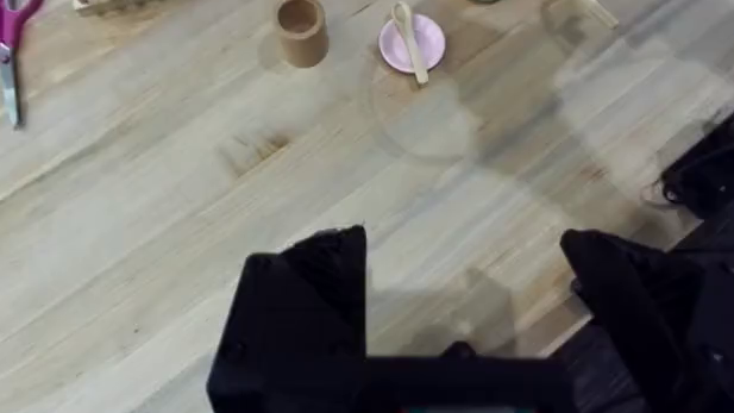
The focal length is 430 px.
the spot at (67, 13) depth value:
21 in.
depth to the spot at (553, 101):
20 in.
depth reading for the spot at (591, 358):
49 in.
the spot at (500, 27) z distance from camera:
21 in.
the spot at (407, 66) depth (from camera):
20 in.
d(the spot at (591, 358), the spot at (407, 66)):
44 in.
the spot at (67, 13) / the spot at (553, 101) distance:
24 in.
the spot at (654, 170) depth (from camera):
20 in.
